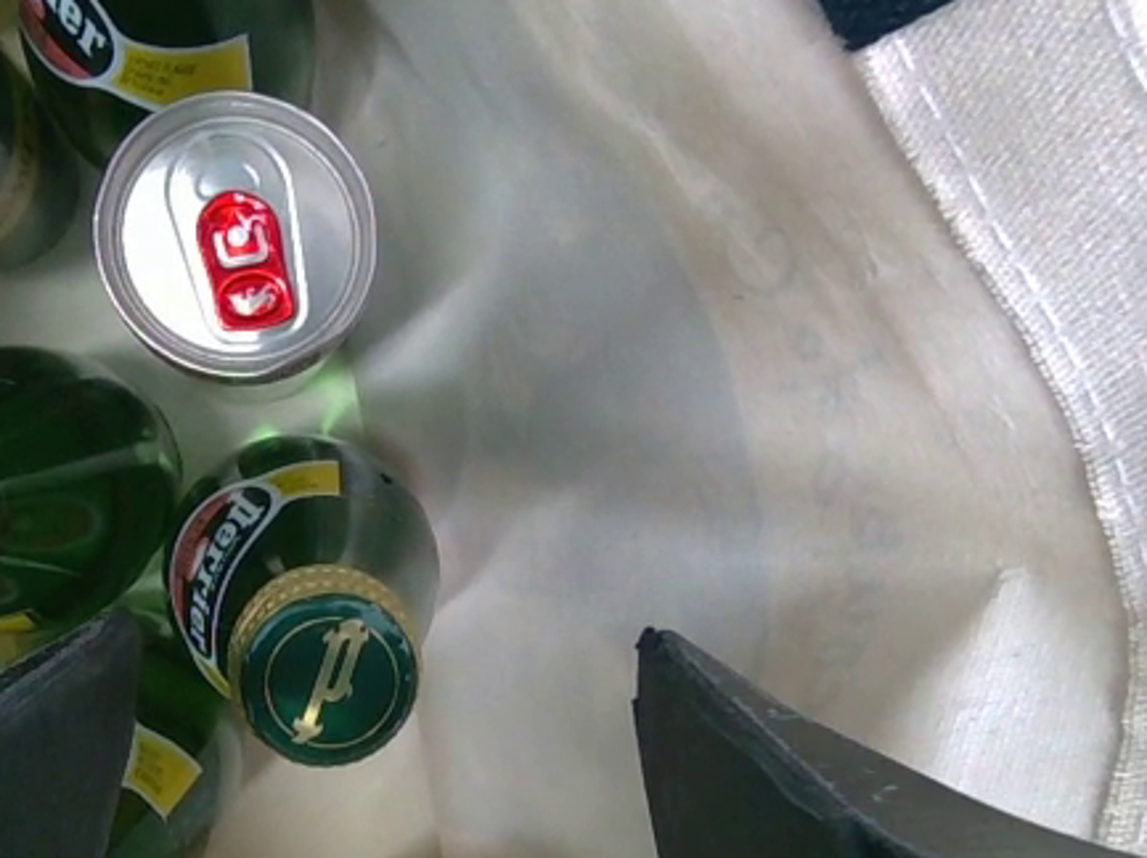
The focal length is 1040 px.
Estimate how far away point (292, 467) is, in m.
0.222
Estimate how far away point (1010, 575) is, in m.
0.136
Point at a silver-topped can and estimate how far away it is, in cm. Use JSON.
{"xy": [231, 213], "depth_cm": 18.8}
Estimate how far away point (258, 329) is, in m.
0.192
